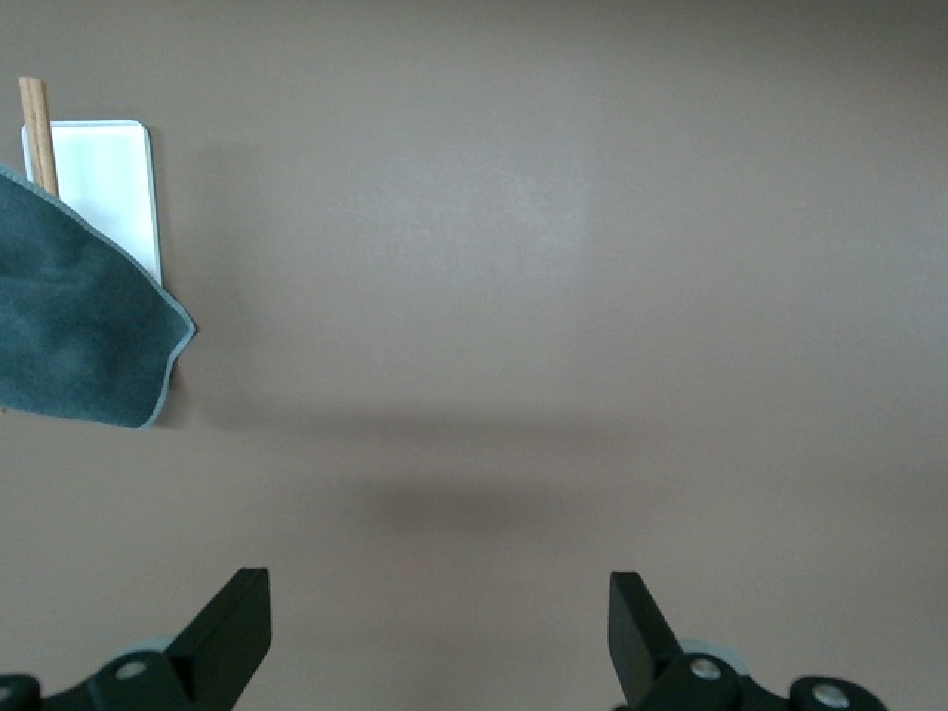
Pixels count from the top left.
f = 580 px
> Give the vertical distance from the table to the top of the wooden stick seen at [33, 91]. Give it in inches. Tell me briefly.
It reaches 4.0 inches.
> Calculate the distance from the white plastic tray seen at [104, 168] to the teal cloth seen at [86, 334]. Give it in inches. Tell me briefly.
Best guess: 6.6 inches.
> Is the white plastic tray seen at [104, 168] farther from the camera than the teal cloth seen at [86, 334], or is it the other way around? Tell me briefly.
The farther one is the white plastic tray.
